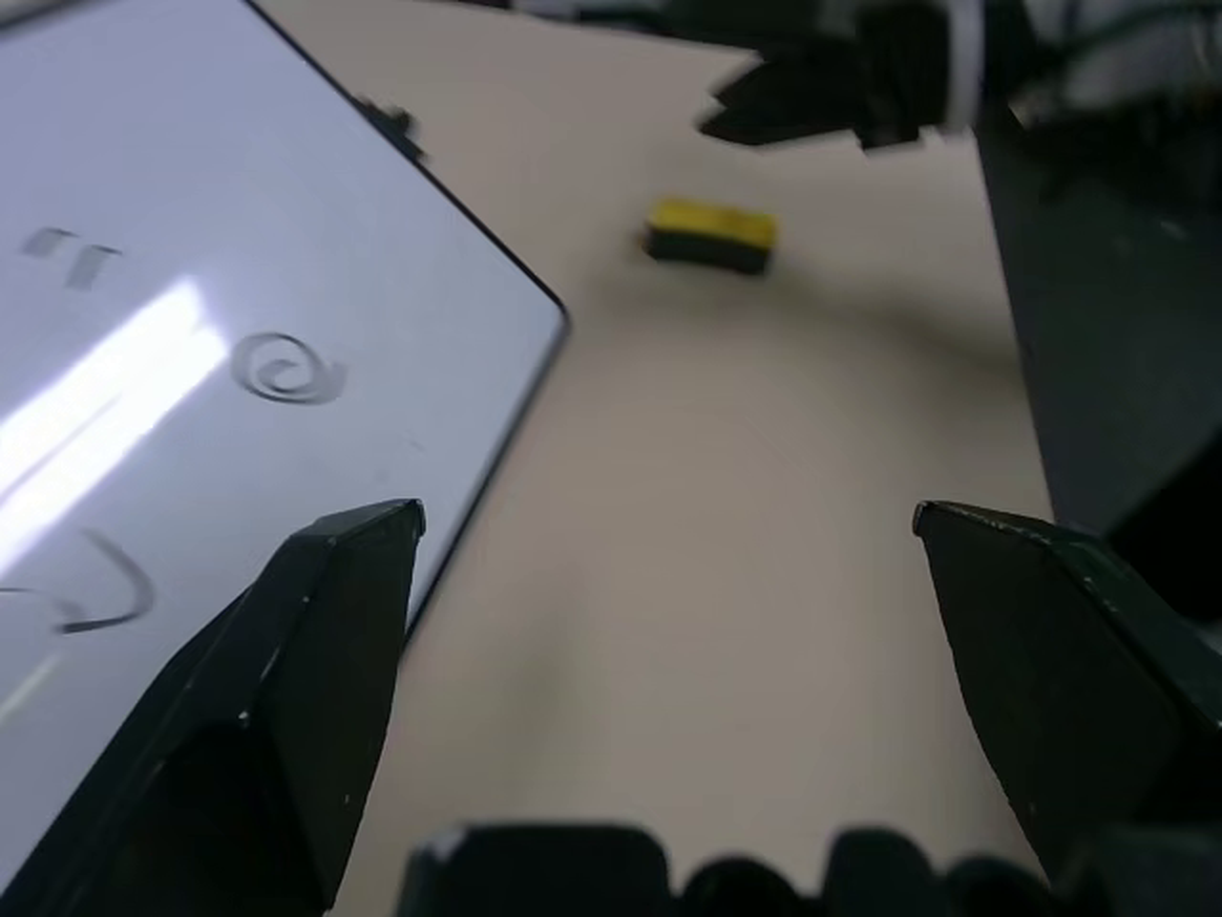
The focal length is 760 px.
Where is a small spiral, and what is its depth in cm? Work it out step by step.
Location: (256, 377)
Opposite edges: (235, 346), (335, 396)
Span in pixels = sqrt((335 - 235)^2 + (396 - 346)^2) = 112 px
True span ≈ 3.1 cm
Distance from the camera = focal length * true span / span in pixels = 760 * 3.1 / 112 = 21.0 cm
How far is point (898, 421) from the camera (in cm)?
33.3
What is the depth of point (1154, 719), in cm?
6.2
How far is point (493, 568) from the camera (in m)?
0.253
